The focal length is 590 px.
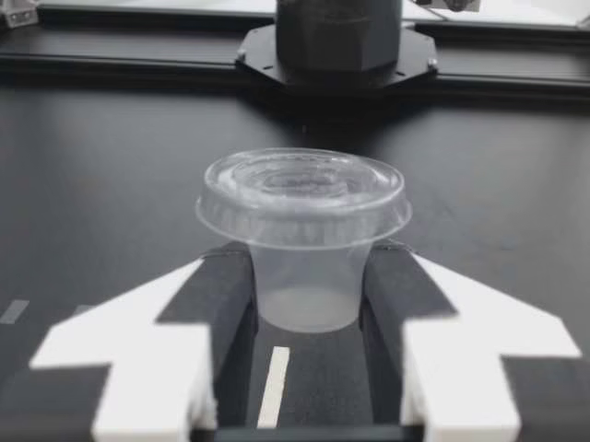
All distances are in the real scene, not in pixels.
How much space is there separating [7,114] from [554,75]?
502 mm

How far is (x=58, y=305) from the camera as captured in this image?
310mm

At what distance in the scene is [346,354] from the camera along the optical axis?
0.28 meters

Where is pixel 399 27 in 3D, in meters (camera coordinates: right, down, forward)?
(0.079, -0.175, 0.538)

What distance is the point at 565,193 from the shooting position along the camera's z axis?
395 mm

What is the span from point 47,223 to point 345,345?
0.21 metres

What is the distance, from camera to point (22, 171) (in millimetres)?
423

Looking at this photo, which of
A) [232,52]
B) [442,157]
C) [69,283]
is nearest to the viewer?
[69,283]

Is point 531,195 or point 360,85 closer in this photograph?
point 531,195

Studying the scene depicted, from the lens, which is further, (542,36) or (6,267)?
(542,36)

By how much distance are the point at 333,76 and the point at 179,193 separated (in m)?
0.20

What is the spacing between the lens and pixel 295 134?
468mm

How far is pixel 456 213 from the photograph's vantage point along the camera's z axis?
14.84 inches

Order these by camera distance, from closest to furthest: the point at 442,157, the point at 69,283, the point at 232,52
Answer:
the point at 69,283 < the point at 442,157 < the point at 232,52

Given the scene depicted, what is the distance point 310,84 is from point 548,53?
0.912 feet

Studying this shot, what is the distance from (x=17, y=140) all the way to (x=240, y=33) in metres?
0.29

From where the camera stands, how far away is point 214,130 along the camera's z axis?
0.47m

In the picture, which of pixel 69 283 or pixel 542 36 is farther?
pixel 542 36

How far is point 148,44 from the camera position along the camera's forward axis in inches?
25.17

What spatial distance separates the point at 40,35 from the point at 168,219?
424 millimetres

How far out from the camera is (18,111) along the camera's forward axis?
1.664 feet

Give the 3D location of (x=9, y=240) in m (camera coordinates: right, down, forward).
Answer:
(-0.184, 0.014, 0.356)

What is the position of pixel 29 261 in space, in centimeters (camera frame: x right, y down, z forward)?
(-16.4, 2.5, 34.0)
